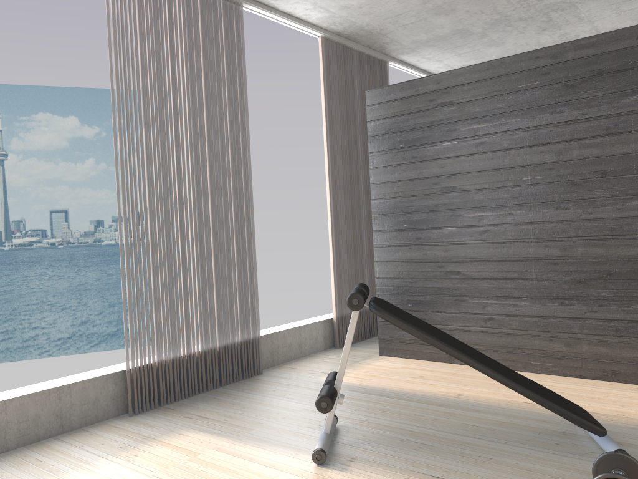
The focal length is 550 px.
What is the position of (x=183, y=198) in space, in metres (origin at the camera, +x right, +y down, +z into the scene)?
(-0.88, -0.26, 3.59)

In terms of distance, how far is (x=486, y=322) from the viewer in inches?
154

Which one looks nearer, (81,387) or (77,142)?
(81,387)

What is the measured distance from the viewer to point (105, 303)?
31.0m

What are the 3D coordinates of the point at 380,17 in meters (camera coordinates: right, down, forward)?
(0.51, -1.83, 4.55)

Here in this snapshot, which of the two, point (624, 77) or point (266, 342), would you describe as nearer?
point (624, 77)

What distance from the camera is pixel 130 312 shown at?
3262 millimetres

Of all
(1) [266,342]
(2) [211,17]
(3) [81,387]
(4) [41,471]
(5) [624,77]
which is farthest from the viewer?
(1) [266,342]

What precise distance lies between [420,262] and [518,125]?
1208 mm

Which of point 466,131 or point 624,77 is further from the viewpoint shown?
point 466,131

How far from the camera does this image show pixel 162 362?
3.42m

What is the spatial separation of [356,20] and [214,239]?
224cm

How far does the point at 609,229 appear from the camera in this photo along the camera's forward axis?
339cm

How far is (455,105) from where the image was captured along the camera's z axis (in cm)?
399

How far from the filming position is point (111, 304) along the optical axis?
31.1 metres

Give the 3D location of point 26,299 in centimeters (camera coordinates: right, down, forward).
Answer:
(-1563, 321, 2953)

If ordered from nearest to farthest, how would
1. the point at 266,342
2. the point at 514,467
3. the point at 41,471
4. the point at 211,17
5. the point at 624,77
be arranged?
the point at 514,467 → the point at 41,471 → the point at 624,77 → the point at 211,17 → the point at 266,342

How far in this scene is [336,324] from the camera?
4.82 metres

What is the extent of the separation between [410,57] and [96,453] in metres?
4.62

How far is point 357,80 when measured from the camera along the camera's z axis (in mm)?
5202

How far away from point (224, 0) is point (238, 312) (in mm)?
2220

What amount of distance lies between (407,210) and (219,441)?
2279 millimetres

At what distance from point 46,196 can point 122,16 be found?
29.9 m
